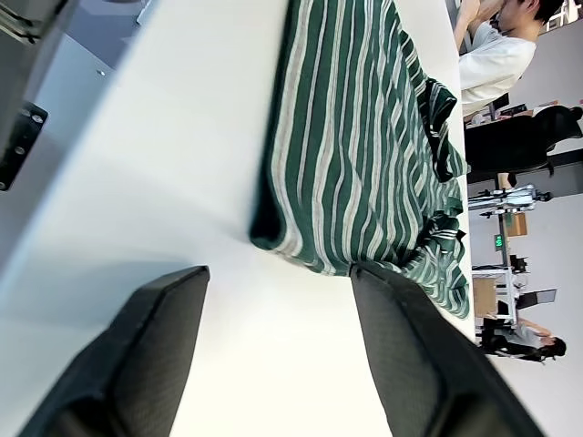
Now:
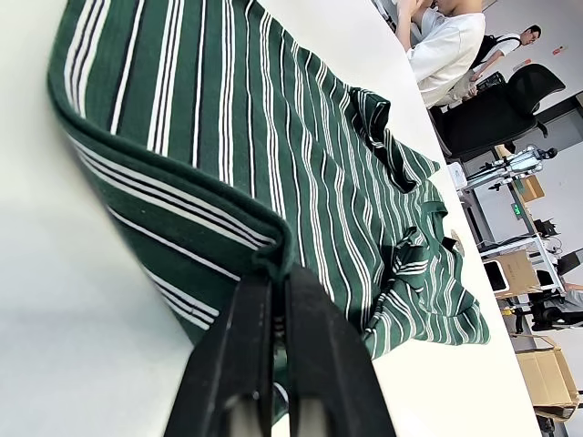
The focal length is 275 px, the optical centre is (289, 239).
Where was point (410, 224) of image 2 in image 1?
[438, 208]
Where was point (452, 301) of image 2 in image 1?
[452, 278]
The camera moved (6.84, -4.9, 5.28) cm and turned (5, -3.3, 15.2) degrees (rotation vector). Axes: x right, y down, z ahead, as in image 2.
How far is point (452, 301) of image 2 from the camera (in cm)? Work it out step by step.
Same point in image 1: (452, 278)
Lens distortion: small
Corrected for the turn = (452, 278) rotated by (-5, 3.3, -15.2) degrees = (484, 256)
Parallax in y = 256 - 301 = -45 px
Pixels from centre = 256 - 239 = 17 px
Depth = (focal length × move down - pixels from centre × move ahead) / parallax = (275 × (-4.9) - 17 × 5.28) / (-45) = (-1347.5 - 89.76) / (-45) = -1437.26 / (-45) = 31.9 cm
